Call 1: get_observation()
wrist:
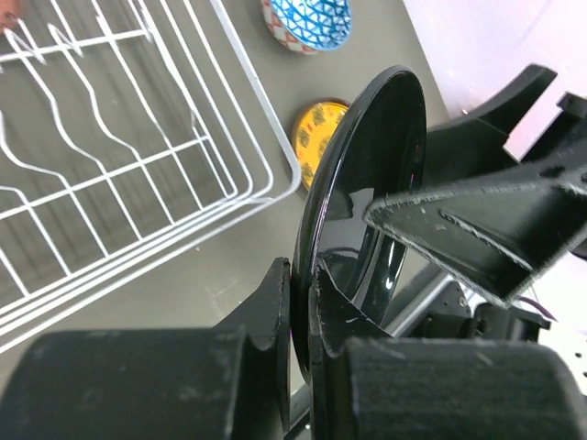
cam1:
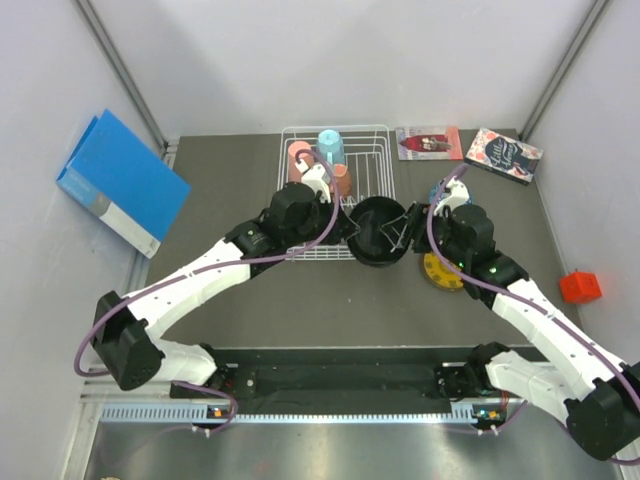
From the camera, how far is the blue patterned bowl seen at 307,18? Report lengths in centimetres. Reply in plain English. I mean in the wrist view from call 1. The camera is 45.7 cm from the blue patterned bowl seen at 307,18.
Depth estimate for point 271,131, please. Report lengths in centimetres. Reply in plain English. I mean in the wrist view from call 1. Estimated at 42.3 cm.
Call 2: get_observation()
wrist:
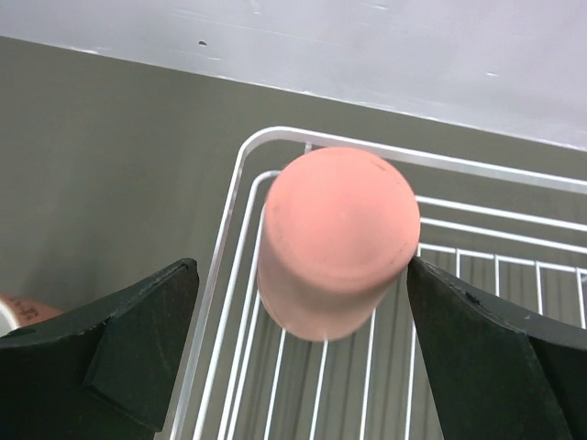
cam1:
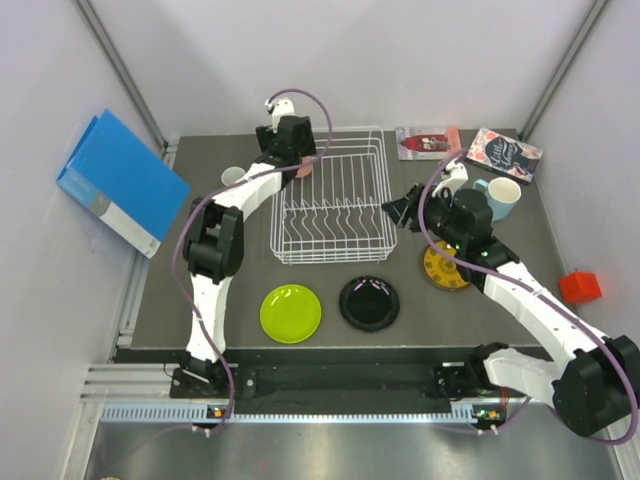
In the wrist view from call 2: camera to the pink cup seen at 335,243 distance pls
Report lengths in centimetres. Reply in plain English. Roughly 12.2 cm.
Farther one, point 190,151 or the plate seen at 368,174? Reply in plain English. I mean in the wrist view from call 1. Point 190,151.
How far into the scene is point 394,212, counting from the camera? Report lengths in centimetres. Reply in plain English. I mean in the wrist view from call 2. The camera is 12.6 cm from point 394,212.
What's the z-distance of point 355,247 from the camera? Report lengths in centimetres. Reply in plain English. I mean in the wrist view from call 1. Depth: 19.7 cm.
